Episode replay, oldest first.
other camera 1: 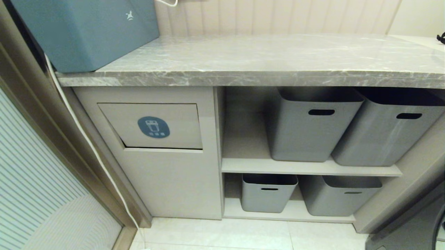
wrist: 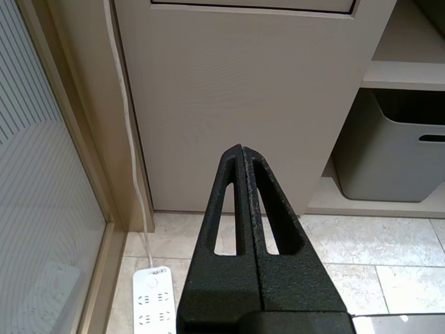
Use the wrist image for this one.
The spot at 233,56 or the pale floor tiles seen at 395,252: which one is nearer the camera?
the spot at 233,56
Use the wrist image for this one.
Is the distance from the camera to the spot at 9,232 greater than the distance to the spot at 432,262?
nope
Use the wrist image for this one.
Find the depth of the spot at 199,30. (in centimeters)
49.1 centimeters
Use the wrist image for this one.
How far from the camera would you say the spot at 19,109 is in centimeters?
37.4 centimeters
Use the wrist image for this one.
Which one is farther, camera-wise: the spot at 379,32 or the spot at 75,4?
the spot at 379,32
